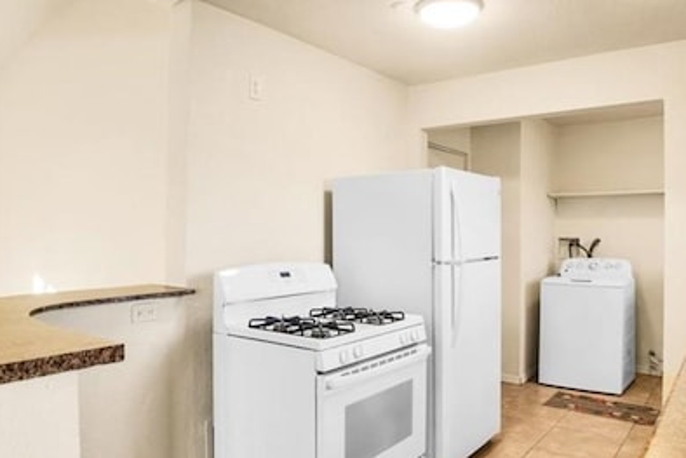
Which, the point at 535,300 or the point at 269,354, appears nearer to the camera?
the point at 269,354

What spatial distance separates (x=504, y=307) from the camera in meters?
4.37

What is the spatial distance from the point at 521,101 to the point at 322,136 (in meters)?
1.29

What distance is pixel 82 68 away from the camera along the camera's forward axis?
334 cm

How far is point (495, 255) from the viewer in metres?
3.07

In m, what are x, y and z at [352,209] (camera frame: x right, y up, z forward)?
(0.06, 0.11, 3.00)

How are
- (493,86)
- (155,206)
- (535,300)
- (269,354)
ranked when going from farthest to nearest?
(535,300) > (493,86) > (155,206) > (269,354)

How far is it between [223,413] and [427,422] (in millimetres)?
1012

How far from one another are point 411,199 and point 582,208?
286 centimetres

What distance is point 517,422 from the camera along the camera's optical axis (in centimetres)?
342

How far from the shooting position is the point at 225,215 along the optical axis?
8.54ft

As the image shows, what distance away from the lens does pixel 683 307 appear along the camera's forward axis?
9.07 feet

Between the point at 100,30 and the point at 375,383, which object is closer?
the point at 375,383

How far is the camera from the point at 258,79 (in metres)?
2.77

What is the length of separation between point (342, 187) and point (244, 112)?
68cm

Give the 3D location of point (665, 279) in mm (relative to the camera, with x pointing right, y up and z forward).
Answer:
(1789, -279, 2822)

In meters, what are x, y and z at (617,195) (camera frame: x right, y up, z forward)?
(2.47, 0.30, 4.63)

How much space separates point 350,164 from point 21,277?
2627 millimetres

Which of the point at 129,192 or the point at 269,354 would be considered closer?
the point at 269,354

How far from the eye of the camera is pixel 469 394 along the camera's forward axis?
2.81m

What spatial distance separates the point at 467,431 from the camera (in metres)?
2.79

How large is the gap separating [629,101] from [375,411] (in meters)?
2.23

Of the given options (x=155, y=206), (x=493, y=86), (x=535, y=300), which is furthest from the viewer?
(x=535, y=300)
